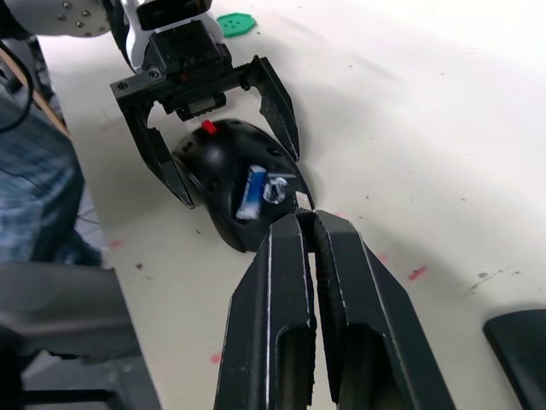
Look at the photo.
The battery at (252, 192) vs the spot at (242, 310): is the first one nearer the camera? no
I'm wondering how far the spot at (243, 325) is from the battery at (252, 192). 5.0 in
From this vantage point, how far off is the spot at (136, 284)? 6.8 in
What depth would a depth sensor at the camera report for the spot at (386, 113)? 9.1 in
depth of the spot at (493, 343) 5.4 in
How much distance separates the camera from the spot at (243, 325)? 2.4 in
